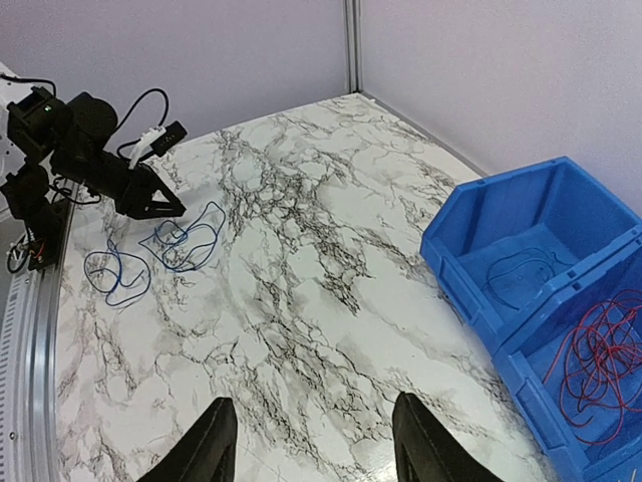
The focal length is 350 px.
Query: left or right to line up w/ the blue bin at (512, 238)? Tell me briefly.
Result: Confirmed: right.
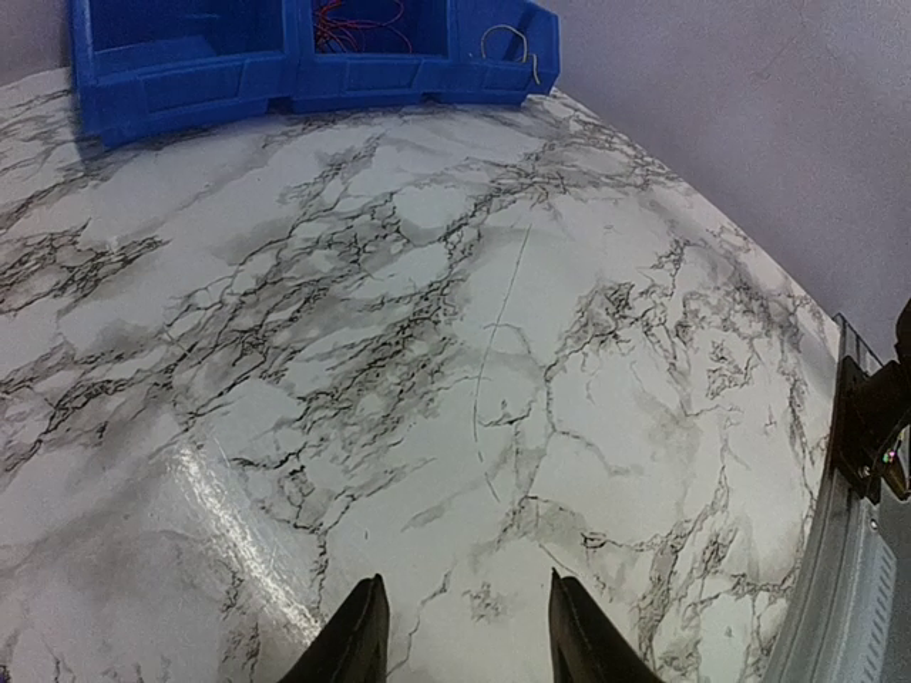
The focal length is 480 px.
Query: left or right to line up w/ the blue bin at (140, 96)? Tell me briefly.
Result: Confirmed: left.
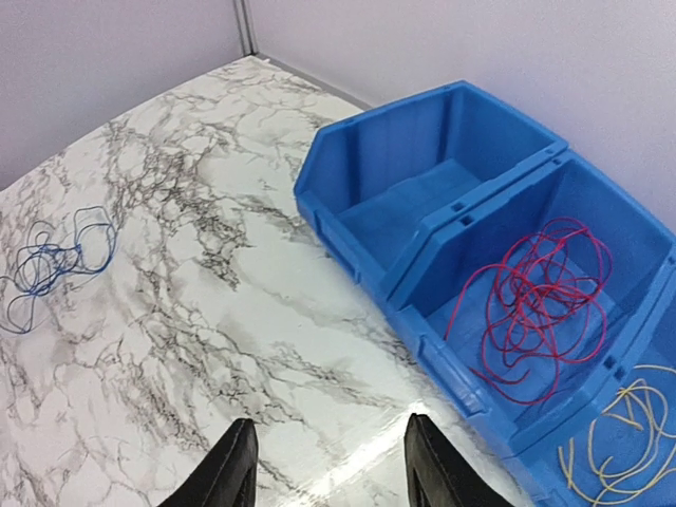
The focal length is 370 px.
Query: left or right to line up w/ the blue bin at (393, 171)? Tell me briefly.
Result: Confirmed: right.
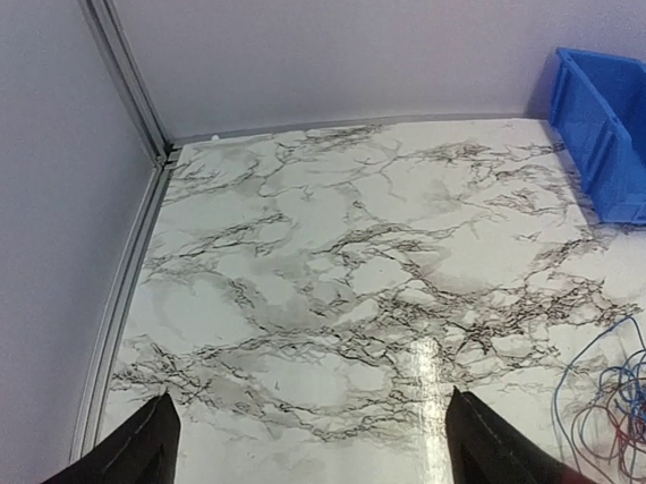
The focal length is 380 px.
Query: left or right to line up w/ the blue bin at (600, 112)? Tell me briefly.
Result: Confirmed: right.
